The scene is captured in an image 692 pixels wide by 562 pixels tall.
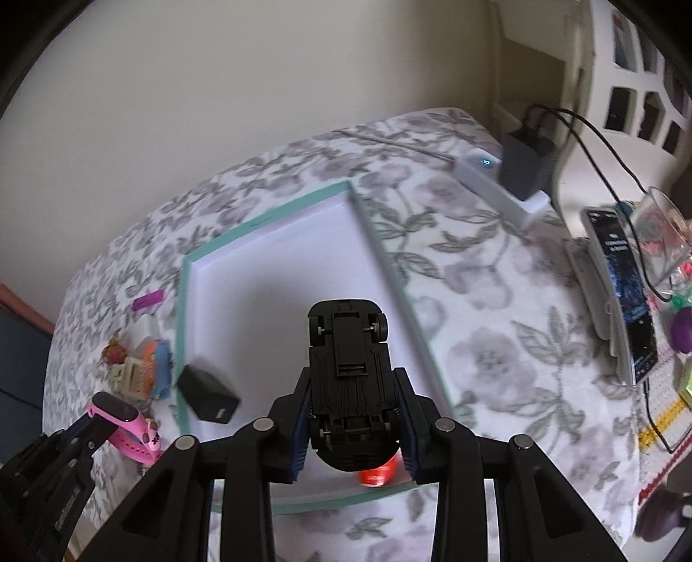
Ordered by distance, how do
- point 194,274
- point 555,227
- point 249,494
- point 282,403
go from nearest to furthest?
point 249,494
point 282,403
point 555,227
point 194,274

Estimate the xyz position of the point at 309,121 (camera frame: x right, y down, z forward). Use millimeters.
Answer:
(-75, -327, 388)

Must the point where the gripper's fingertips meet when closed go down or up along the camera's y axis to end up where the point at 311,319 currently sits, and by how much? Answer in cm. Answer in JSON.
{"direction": "up", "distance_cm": 3.0}

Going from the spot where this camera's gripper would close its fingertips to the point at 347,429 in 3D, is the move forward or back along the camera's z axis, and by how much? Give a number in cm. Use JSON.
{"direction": "back", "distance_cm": 3.6}

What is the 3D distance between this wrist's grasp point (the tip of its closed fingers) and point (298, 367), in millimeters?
106

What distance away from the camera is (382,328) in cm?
11.6

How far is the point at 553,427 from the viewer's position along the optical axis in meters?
0.149

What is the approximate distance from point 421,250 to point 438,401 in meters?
0.141

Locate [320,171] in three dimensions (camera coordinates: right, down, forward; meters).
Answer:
(-0.043, -0.188, 0.341)

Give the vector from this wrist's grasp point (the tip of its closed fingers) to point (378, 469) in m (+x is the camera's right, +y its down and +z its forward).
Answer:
(0.017, 0.075, 0.026)

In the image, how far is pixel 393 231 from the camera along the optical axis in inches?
10.48

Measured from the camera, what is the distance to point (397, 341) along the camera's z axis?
21.3 cm

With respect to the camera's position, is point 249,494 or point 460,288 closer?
point 249,494

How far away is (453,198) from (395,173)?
0.279 ft

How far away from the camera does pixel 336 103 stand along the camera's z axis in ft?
1.204

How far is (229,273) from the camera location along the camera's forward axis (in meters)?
0.294

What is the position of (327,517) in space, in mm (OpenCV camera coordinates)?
(-19, 169, 162)

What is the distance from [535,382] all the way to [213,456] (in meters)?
0.219

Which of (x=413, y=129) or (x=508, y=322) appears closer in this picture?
(x=508, y=322)

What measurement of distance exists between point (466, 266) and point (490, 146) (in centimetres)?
23.2

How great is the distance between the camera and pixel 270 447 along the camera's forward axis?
0.231ft

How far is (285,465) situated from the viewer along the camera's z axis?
0.064 meters

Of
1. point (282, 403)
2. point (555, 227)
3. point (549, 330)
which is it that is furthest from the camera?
point (555, 227)

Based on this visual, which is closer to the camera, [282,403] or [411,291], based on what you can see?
[282,403]

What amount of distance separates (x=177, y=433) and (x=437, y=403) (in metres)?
0.264

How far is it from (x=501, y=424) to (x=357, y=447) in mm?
139

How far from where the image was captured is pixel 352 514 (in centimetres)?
15.9
